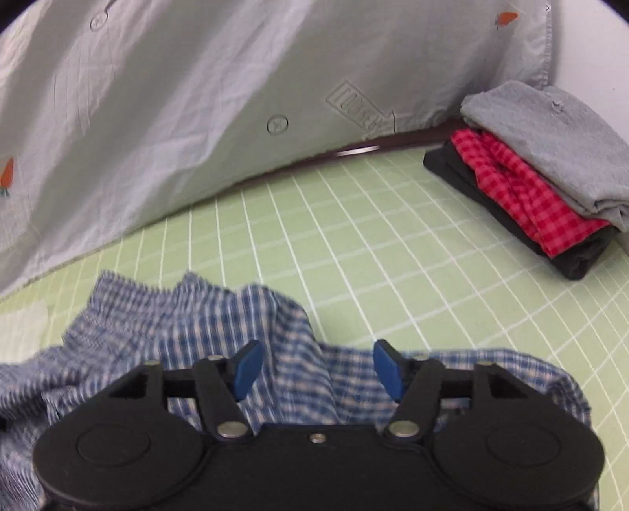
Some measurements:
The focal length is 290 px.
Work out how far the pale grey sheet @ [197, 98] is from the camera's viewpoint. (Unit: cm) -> 28.8 centimetres
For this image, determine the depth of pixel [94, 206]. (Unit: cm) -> 32.0 centimetres
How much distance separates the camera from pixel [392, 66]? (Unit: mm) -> 315 millimetres
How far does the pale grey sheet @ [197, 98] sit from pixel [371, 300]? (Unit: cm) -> 31.1 centimetres
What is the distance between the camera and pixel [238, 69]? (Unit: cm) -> 27.5 centimetres
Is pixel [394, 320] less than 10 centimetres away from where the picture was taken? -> no
